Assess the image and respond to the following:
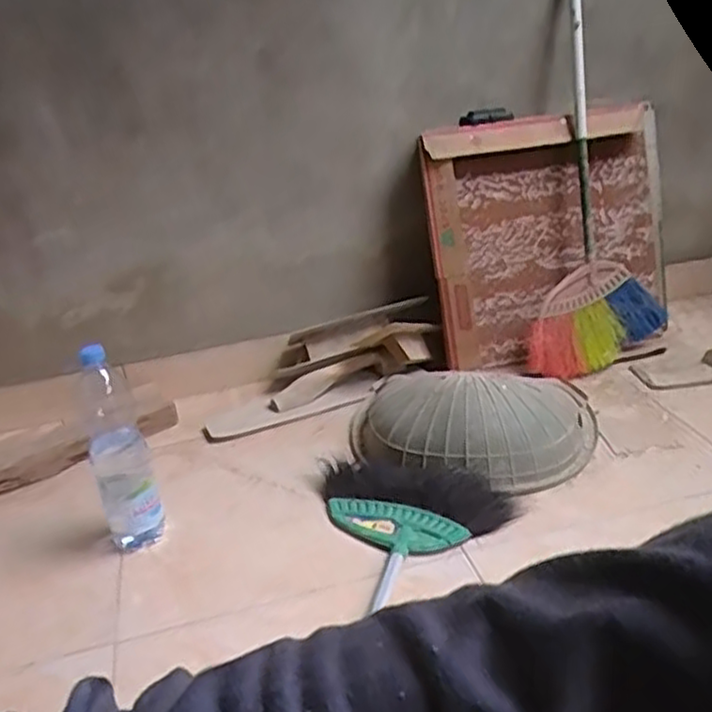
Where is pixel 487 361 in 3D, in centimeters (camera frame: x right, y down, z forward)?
(28.2, 1.1, 157.4)

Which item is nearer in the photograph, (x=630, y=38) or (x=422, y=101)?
(x=422, y=101)

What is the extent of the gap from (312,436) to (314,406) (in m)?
0.113

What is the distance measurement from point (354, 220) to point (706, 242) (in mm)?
881

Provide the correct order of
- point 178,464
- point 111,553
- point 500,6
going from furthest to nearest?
point 500,6
point 178,464
point 111,553

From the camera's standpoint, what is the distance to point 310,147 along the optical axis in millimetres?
1494

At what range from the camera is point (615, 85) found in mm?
1637

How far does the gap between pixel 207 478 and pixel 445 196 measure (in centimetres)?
75.9

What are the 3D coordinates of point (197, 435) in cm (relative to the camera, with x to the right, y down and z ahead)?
(-30.2, 15.1, 139.5)

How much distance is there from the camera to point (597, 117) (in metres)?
1.579

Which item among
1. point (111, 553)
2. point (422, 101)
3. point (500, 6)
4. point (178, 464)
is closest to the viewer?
point (111, 553)

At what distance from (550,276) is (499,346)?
0.202 meters

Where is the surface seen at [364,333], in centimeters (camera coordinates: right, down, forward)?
(1.9, -4.7, 155.4)

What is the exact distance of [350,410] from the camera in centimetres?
147.3

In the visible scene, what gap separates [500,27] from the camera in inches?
67.04

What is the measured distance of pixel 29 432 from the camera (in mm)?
1460

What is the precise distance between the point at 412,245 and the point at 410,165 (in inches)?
8.72

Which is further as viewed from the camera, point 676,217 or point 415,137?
point 676,217

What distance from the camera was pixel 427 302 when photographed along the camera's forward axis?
1588 mm

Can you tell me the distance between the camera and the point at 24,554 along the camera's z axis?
114.0 cm

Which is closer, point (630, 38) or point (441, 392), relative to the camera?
point (441, 392)

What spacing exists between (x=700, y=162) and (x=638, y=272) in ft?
1.103

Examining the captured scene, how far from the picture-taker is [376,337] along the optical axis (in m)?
1.567
